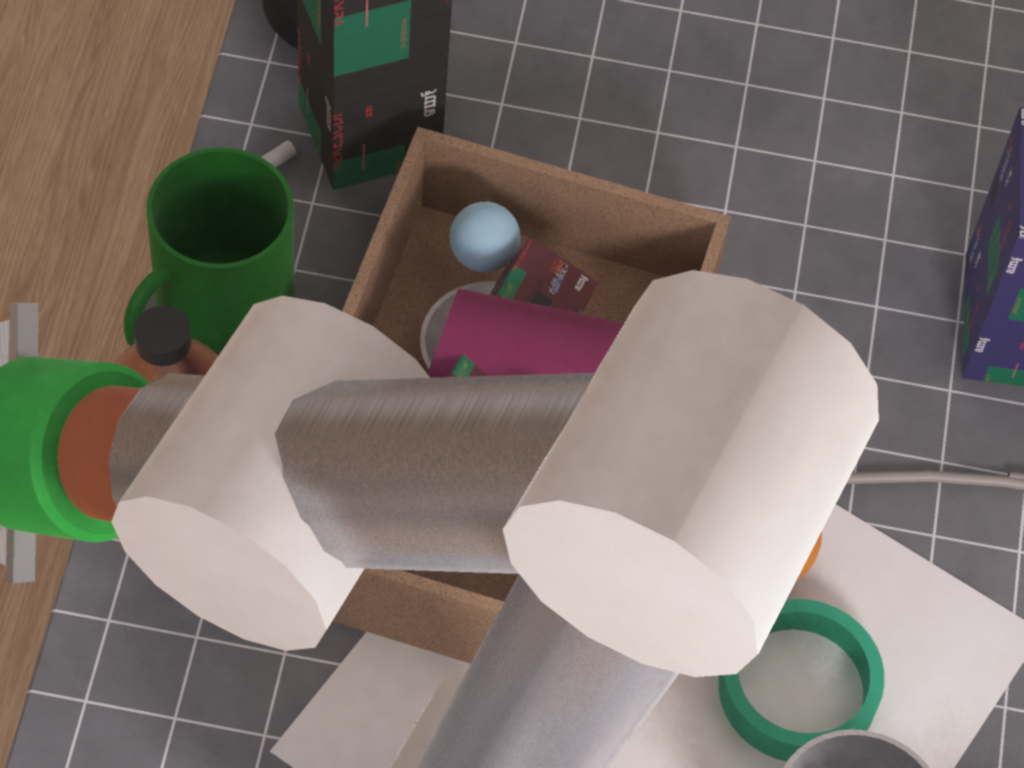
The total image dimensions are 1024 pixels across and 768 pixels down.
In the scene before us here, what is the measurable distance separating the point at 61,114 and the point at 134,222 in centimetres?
14.8

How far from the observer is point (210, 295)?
1.581m

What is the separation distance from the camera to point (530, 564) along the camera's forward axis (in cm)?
101.1

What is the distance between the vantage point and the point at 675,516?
3.114 feet

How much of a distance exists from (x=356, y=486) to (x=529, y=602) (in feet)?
0.292

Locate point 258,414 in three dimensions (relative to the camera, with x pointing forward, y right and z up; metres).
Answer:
(1.121, -0.105, -0.013)

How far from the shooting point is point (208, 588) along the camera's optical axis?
1154 mm

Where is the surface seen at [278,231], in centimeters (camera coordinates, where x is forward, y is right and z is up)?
(164.1, -14.2, 9.3)

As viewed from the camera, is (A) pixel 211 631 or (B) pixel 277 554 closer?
(B) pixel 277 554

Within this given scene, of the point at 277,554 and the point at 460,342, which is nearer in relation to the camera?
the point at 277,554

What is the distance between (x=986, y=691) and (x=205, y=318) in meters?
0.508

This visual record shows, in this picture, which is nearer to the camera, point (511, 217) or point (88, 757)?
point (88, 757)

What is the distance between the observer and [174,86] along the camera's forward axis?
267.2cm

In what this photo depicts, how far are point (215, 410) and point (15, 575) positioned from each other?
21.0cm

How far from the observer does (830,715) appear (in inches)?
61.17

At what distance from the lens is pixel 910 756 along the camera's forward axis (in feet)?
4.658

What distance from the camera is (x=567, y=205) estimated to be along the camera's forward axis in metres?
1.667
